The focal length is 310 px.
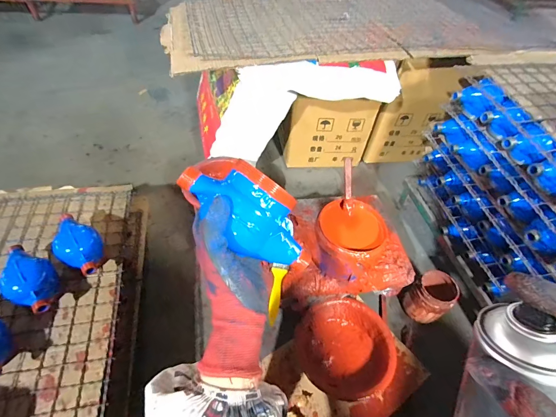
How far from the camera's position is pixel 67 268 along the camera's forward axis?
645 millimetres

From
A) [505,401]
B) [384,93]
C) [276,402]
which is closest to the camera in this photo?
[505,401]

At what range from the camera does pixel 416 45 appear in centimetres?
93.6

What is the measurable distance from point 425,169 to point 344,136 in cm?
29.8

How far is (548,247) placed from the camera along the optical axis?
637 mm

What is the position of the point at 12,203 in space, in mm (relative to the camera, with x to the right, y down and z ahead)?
(-643, -11, 752)

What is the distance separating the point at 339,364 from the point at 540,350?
60.3 centimetres

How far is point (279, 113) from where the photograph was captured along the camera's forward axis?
91.6 centimetres

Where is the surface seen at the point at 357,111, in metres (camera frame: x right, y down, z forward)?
(0.264, -0.322, 1.031)

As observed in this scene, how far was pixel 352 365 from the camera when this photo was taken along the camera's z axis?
0.732 metres

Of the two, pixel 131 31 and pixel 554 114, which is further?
pixel 131 31

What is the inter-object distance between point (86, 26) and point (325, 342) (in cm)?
216.4

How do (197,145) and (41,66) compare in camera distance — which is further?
(41,66)

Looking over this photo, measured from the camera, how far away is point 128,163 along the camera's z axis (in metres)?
1.162

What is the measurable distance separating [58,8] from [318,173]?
75.08 inches

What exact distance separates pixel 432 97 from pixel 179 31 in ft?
2.799

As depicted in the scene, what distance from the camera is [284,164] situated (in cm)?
121.0

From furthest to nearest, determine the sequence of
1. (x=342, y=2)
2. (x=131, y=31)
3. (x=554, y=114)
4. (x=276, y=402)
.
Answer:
(x=131, y=31), (x=342, y=2), (x=554, y=114), (x=276, y=402)

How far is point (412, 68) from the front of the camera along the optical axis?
1.015m

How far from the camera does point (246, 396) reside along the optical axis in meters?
0.263

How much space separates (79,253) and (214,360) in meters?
0.489

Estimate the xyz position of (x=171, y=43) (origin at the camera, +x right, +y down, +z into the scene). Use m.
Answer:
(-0.305, -0.473, 0.888)

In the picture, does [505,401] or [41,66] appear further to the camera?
[41,66]
